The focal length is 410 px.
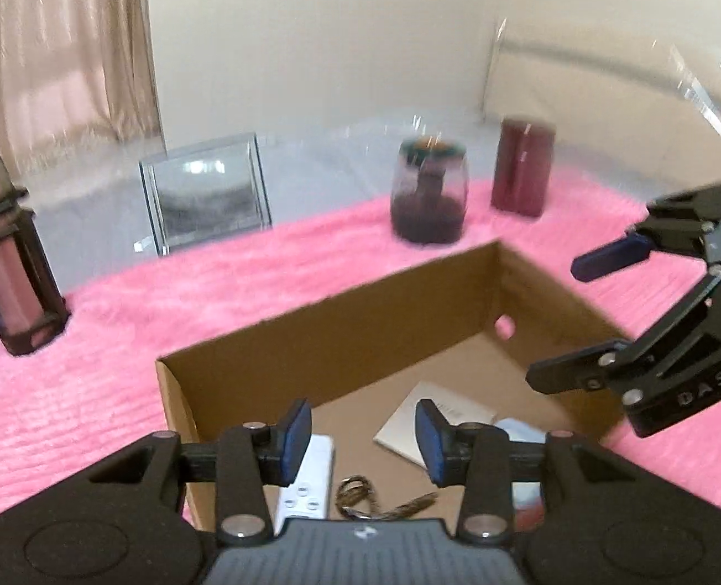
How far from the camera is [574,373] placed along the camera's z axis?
16.5 cm

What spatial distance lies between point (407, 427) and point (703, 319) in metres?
0.284

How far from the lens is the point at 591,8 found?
976 millimetres

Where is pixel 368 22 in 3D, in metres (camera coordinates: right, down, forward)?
(0.024, -0.894, 1.154)

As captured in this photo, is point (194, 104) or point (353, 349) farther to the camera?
point (194, 104)

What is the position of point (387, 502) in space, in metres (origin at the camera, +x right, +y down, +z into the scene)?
(0.022, 0.174, 0.312)

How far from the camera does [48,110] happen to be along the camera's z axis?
4.298 ft

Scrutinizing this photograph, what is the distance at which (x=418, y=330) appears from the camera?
401mm

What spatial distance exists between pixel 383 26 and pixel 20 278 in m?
1.277

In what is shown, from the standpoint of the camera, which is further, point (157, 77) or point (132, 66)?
point (132, 66)

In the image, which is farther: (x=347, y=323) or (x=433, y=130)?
(x=433, y=130)

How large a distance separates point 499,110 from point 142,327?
4.940 feet

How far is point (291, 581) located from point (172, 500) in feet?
0.129

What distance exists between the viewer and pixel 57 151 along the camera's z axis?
1.429 meters

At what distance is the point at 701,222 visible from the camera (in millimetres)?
155

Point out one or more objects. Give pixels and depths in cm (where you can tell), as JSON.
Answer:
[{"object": "rounded dark glass jar", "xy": [429, 195]}, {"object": "tall pink-and-black flask", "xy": [5, 256]}, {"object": "ring", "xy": [359, 513]}, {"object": "fuzzy pink blanket", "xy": [99, 344], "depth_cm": 46.6}, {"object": "matte maroon cylinder", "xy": [523, 167], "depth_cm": 71.2}]

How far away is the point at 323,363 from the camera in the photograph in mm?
360

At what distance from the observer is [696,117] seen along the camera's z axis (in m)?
0.791
